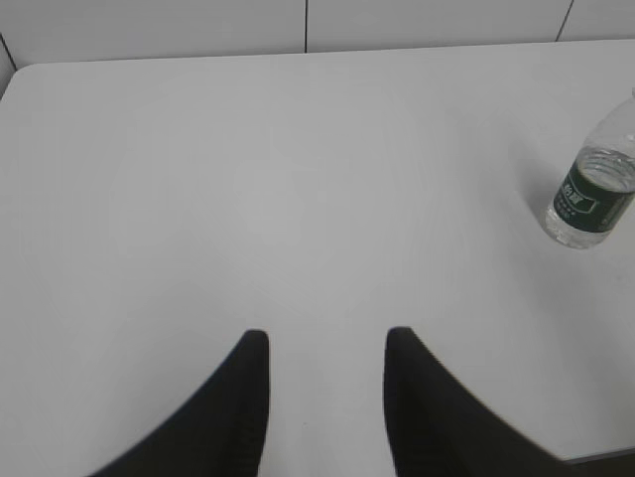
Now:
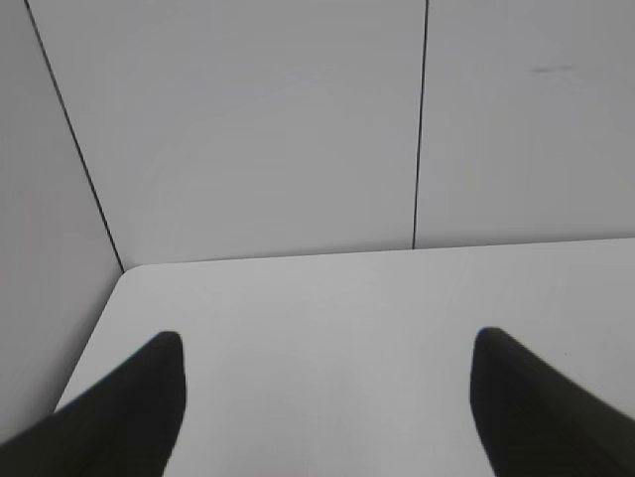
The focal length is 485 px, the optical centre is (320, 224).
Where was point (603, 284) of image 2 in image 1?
[555, 84]
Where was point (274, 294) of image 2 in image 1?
[264, 68]
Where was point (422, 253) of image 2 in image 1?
[402, 49]
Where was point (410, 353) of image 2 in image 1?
[380, 117]
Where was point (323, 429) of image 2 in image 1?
[303, 160]
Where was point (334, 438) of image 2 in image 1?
[311, 165]
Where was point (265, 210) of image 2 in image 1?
out of view
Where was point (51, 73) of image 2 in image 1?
out of view
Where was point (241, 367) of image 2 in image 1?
[234, 115]
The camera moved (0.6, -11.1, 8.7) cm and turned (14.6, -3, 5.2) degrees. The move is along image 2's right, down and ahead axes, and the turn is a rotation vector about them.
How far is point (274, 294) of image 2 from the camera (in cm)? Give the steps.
In image 1: (264, 68)
Lens distortion: small
With the camera's turn undone = (264, 68) rotated by (-14.6, 3, -5.2) degrees = (284, 201)
Shift in y = 201 − 294 = -93 px
Pixels from centre = 201 − 224 = -23 px
Depth = (focal length × move down − pixels from centre × move ahead) / shift = (485 × (-11.1) − (-23) × 8.7) / (-93) = (-5383.5 − (-200.1)) / (-93) = -5183.4 / (-93) = 55.7 cm
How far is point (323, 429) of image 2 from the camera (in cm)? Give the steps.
In image 1: (303, 160)
Lens distortion: small
With the camera's turn undone = (303, 160) rotated by (-14.6, 3, -5.2) degrees = (328, 285)
Shift in y = 285 − 429 = -144 px
Pixels from centre = 285 − 224 = 61 px
Depth = (focal length × move down − pixels from centre × move ahead) / shift = (485 × (-11.1) − 61 × 8.7) / (-144) = (-5383.5 − 530.7) / (-144) = -5914.2 / (-144) = 41.1 cm
